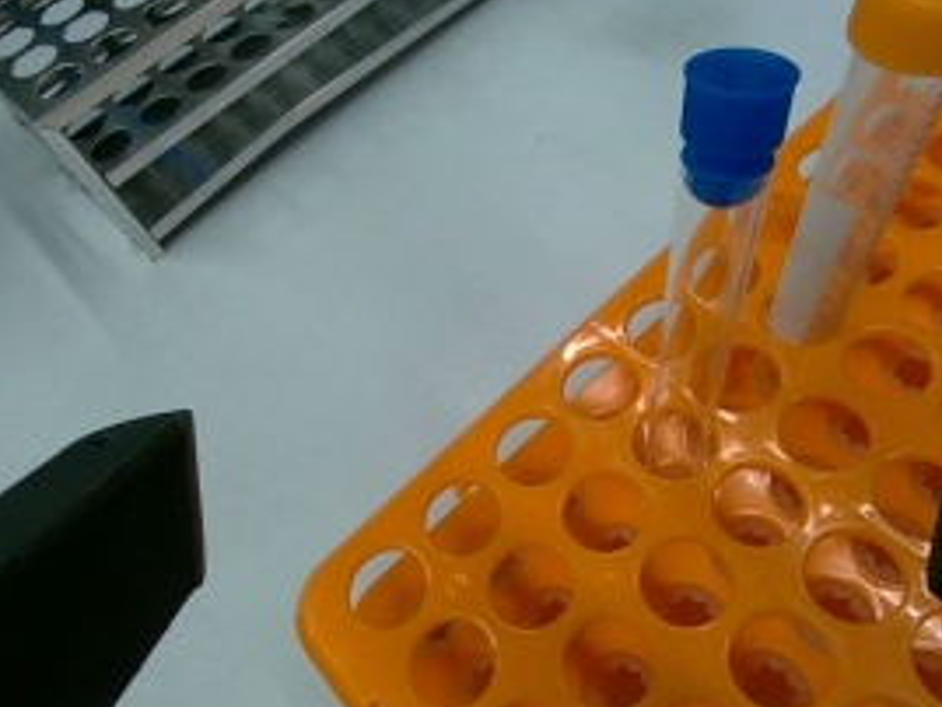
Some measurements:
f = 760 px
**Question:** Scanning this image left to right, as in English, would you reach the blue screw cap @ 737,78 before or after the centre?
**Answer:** After.

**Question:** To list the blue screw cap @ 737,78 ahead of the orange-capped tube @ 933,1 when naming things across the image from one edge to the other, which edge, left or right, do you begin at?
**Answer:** Left.

